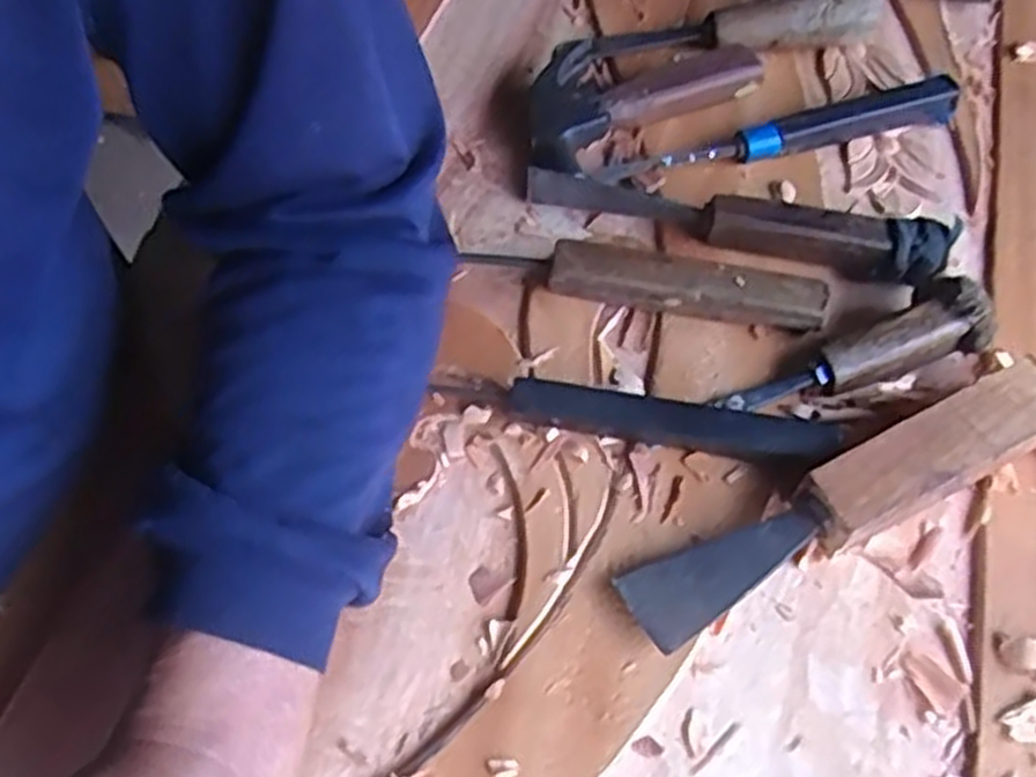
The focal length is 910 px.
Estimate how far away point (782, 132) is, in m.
0.53
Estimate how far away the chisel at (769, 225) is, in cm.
49.2
